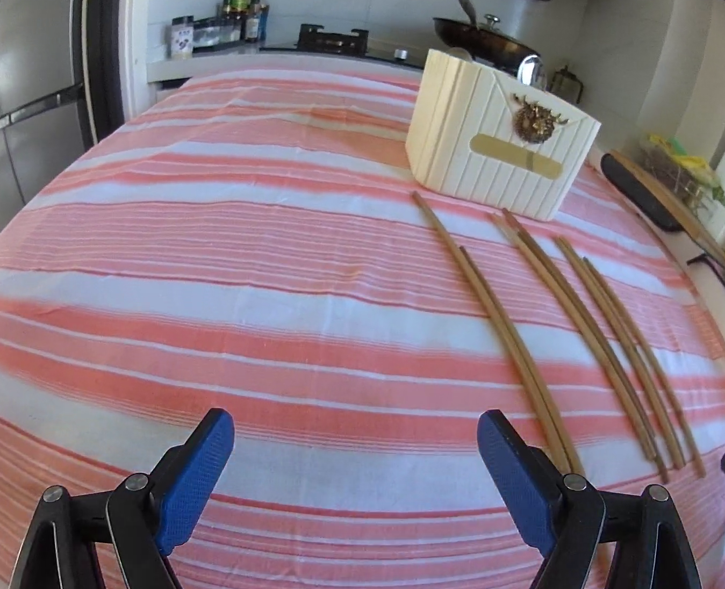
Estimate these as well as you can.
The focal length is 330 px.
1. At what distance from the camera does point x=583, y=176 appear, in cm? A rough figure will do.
50 centimetres.
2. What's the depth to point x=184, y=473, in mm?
67 millimetres.
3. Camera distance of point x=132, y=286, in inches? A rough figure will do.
6 inches.
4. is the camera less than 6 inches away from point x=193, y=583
Yes.
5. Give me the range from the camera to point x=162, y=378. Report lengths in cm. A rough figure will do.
13 centimetres.
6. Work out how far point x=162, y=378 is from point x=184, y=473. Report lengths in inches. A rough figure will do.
3 inches.
